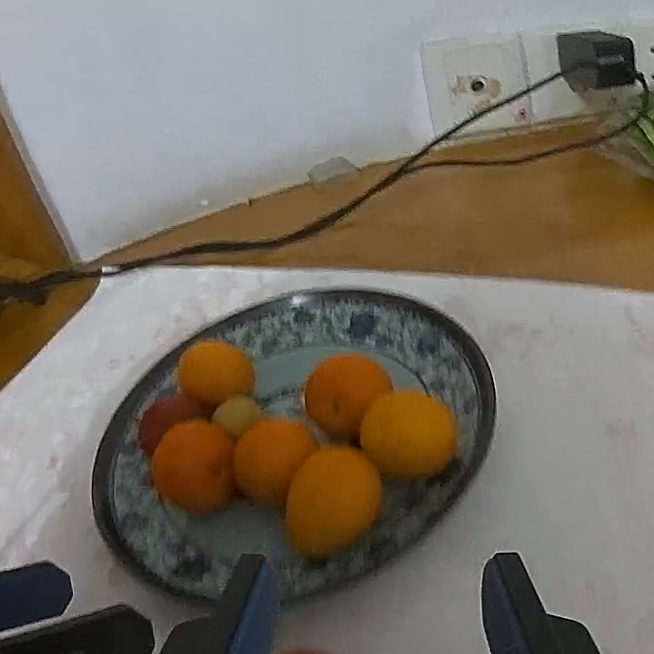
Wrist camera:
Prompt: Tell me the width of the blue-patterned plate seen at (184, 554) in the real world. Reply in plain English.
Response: Something like 17.3 cm.

